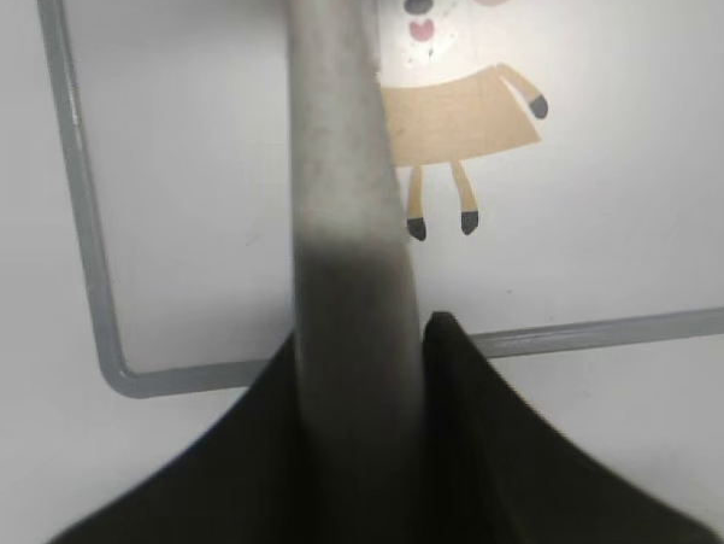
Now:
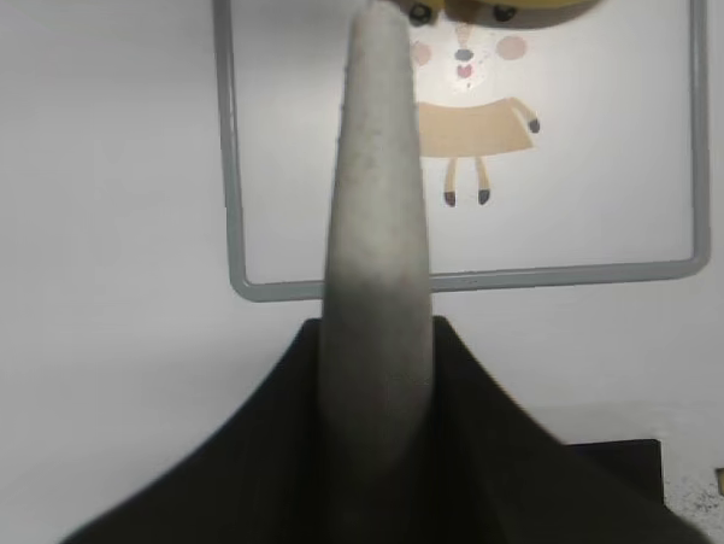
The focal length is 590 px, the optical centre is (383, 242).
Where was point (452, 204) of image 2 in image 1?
[421, 236]
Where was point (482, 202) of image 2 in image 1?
[467, 230]
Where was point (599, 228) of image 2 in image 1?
[651, 258]
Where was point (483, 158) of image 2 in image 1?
[464, 163]
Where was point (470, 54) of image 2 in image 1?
[429, 3]
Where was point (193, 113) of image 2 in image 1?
[25, 127]
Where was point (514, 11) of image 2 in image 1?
out of view
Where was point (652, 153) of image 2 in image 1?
out of view
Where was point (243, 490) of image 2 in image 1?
on the gripper
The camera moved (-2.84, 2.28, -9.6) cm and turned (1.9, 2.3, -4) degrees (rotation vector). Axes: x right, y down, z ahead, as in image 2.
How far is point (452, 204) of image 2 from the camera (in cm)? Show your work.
Match in image 1: (421, 236)
Lens distortion: small
Without the rotation = (421, 236) rotated by (-1.9, -2.3, 4) degrees = (397, 257)
Disparity in x = 397 - 452 = -55 px
Pixels from centre = 397 - 383 = 14 px
Depth = (focal length * move right - pixels from centre * move ahead) / disparity = (590 * (-2.84) - 14 * (-9.6)) / (-55) = (-1675.6 - (-134.4)) / (-55) = -1541.2 / (-55) = 28.0 cm
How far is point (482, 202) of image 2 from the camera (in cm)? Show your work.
Match in image 1: (467, 230)
Lens distortion: small
Without the rotation = (467, 230) rotated by (-1.9, -2.3, 4) degrees = (443, 255)
Disparity in y = 255 - 202 = 53 px
Pixels from centre = 255 - 242 = 13 px
Depth = (focal length * move down - pixels from centre * move ahead) / disparity = (590 * 2.28 - 13 * (-9.6)) / 53 = (1345.2 - (-124.8)) / 53 = 1470 / 53 = 27.7 cm
